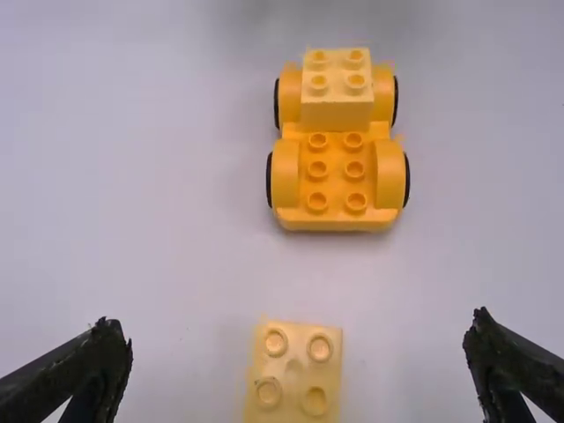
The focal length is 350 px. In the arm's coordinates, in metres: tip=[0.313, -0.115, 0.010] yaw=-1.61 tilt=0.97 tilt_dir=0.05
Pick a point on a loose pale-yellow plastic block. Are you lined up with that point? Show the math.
Loose pale-yellow plastic block: pixel (296, 376)
Going straight down, the gripper lands at: (302, 352)
Offset right in the picture ≈ -0.002 m
Offset up in the picture ≈ -0.008 m
Picture right, in the arm's axes = (cos(yaw), sin(yaw)) = (cos(-1.61), sin(-1.61)) = (-0.039, -0.999)
Picture up, in the arm's axes = (-sin(yaw), cos(yaw)) = (0.999, -0.039)
Move = offset right × picture right + offset up × picture up = -0.002 × (-0.039, -0.999) + (-0.008) × (0.999, -0.039) = (-0.008, 0.002) m
Target = tip + move = (0.313, -0.115) + (-0.008, 0.002) = (0.305, -0.113) m
Length of the move = √((-0.008)² + 0.002²) = 0.008 m
Lined up (within 0.02 m)? 0.008 < 0.02, so yes
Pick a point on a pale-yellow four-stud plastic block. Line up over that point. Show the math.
Pale-yellow four-stud plastic block: pixel (336, 113)
Going straight down, the gripper lands at: (302, 352)
Offset right in the picture ≈ 0.019 m
Offset up in the picture ≈ 0.097 m
Picture right, in the arm's axes = (cos(yaw), sin(yaw)) = (cos(-1.61), sin(-1.61)) = (-0.039, -0.999)
Picture up, in the arm's axes = (-sin(yaw), cos(yaw)) = (0.999, -0.039)
Move = offset right × picture right + offset up × picture up = 0.019 × (-0.039, -0.999) + 0.097 × (0.999, -0.039) = (0.096, -0.023) m
Target = tip + move = (0.313, -0.115) + (0.096, -0.023) = (0.409, -0.138) m
Length of the move = √(0.096² + (-0.023)²) = 0.099 m
Lined up already (within 0.02 m)? 0.099 ≥ 0.02, so no
